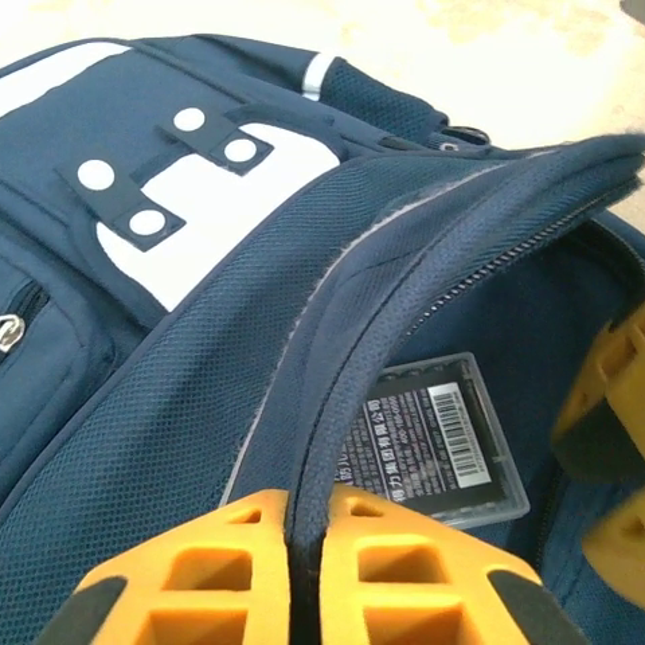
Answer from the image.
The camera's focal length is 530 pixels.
In a list sorted by increasing x-coordinate, would an object exactly at the image centre come before or after the dark zip seen at column 31, row 298? After
If a pan meant to centre the bag seen at column 214, row 227 went the right way but far too far, which edge of the view would the bag seen at column 214, row 227 drift toward, left or right? Right
